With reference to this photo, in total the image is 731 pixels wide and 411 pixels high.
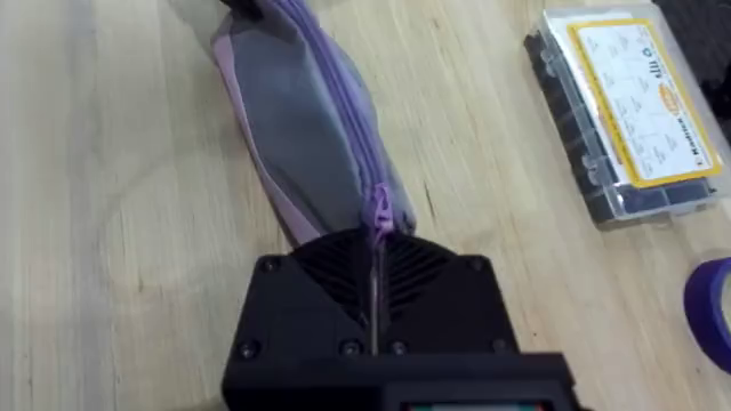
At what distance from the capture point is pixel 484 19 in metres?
0.403

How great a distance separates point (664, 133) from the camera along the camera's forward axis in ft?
1.147

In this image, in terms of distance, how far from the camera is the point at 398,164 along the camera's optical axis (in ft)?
1.100

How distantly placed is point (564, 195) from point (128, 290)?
0.339 m

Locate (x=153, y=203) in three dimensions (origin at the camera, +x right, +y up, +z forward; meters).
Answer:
(-0.151, -0.003, 0.291)

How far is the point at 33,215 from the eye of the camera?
10.81 inches

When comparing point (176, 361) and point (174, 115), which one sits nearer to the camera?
point (176, 361)

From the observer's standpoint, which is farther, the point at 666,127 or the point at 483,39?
the point at 483,39

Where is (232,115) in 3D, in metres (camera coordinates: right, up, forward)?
(-0.107, 0.065, 0.323)

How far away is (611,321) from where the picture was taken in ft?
1.071

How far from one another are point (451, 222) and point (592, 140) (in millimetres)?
134

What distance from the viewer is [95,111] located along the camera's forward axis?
0.304 meters

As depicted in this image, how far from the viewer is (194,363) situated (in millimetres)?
264

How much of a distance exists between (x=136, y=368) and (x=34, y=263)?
95mm

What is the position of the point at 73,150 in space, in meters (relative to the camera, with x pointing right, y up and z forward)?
(-0.209, 0.035, 0.293)

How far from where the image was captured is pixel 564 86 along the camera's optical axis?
357 millimetres

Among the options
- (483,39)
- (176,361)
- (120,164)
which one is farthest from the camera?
(483,39)

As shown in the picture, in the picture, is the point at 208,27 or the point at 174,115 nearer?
the point at 174,115

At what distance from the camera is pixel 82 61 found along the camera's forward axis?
1.033 feet

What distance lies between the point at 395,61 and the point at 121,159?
0.231m

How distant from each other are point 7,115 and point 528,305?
0.400m

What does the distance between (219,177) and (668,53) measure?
16.15 inches

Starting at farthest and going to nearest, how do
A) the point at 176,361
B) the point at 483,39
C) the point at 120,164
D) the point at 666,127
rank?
the point at 483,39 > the point at 666,127 > the point at 120,164 > the point at 176,361
